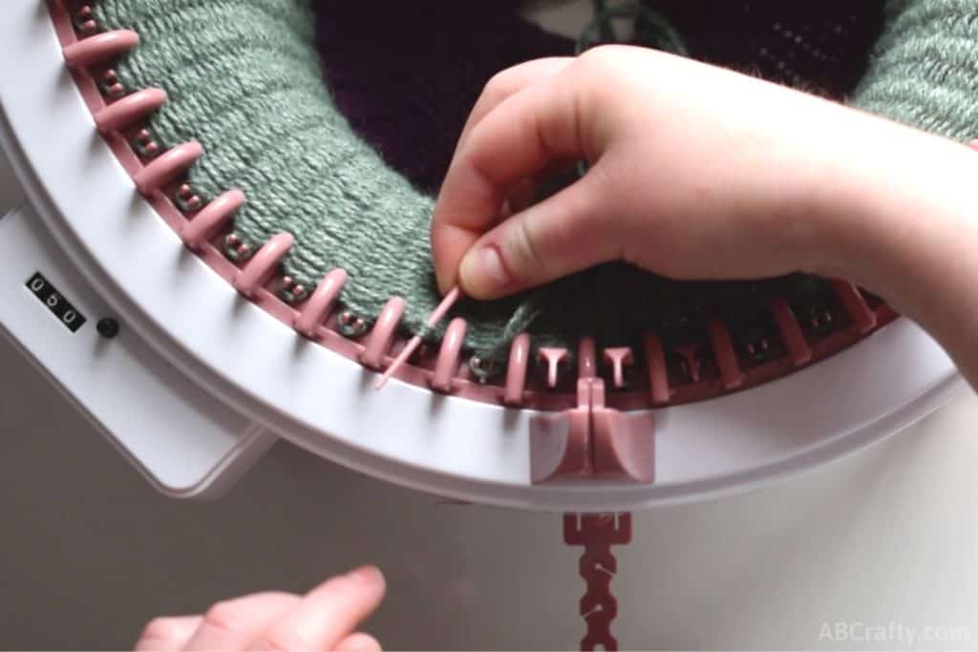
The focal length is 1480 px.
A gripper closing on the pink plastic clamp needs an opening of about 3.3 cm.
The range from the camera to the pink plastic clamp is 39.0 cm.
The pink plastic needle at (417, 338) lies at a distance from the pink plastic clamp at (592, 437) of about 5.6 cm.
